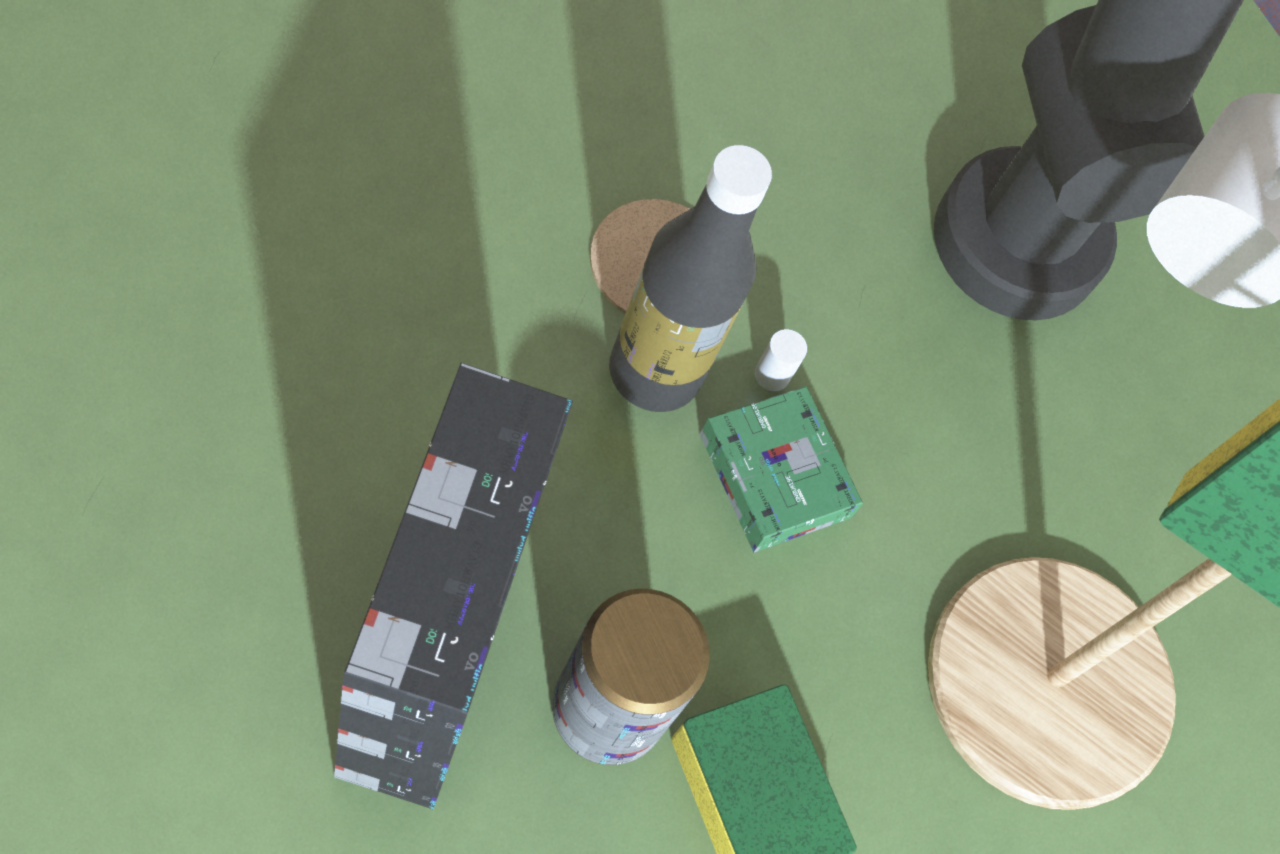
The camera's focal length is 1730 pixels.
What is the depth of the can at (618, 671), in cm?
87.2
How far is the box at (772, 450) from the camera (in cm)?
105.0
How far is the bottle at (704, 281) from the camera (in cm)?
95.6
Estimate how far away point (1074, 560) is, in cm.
107.6
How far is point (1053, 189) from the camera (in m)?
1.016
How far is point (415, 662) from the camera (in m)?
0.760
